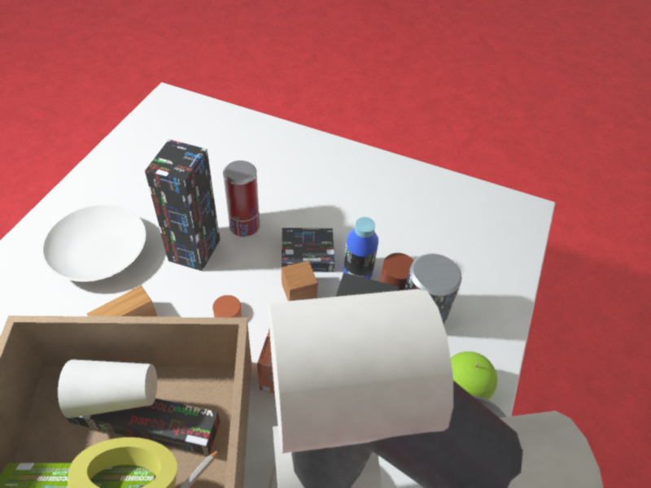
Report the depth value at point <12, 354>. Measure in m.
0.722

If I'm looking through this camera, how far away is the cylinder at pixel <227, 307>, in m?
0.870

If you stretched a string from the bowl at pixel <93, 242> straight to the can at pixel <242, 198>, how long would it be, in m?
0.267

Give me the depth of point <210, 176>. Measure in m.
0.857

